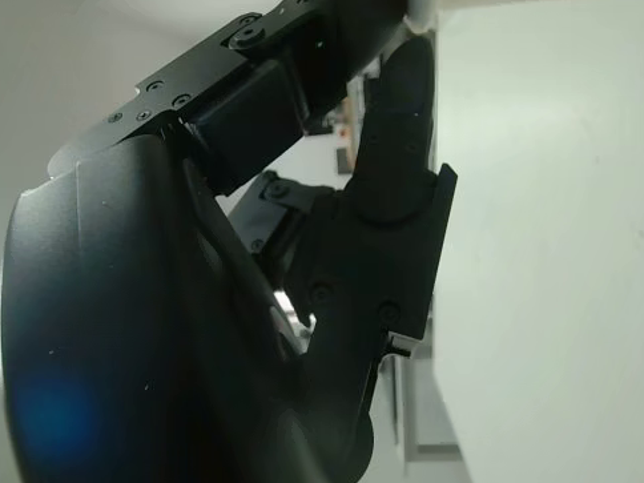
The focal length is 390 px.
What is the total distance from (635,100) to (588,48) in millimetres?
54

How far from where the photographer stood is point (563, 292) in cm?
29.7

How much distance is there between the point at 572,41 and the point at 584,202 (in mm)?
102

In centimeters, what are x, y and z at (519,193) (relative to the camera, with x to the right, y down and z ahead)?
(17.4, -4.2, 35.7)

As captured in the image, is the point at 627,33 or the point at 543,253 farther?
the point at 543,253

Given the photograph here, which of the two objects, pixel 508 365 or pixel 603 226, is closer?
pixel 603 226

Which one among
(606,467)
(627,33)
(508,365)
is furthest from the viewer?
(508,365)

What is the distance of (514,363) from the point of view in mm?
409

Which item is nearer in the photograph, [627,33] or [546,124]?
[627,33]

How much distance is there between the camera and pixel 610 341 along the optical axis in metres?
0.25

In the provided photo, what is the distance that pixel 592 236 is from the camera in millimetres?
255

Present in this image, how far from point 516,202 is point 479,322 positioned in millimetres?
206

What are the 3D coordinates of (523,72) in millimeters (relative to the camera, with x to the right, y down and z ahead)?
(162, -136, 324)

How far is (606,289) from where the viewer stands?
9.69 inches

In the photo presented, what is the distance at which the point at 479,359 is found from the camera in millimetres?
528

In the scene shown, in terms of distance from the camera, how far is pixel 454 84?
20.04 inches

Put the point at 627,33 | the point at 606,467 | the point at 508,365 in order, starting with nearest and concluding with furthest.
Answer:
the point at 627,33 → the point at 606,467 → the point at 508,365

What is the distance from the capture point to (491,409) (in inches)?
19.46

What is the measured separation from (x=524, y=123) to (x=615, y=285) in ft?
0.51

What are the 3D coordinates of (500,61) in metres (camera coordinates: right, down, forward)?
(0.162, -0.162, 0.364)

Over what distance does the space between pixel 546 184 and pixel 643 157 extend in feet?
0.34

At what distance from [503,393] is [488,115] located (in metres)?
0.30

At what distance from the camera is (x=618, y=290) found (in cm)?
23.6
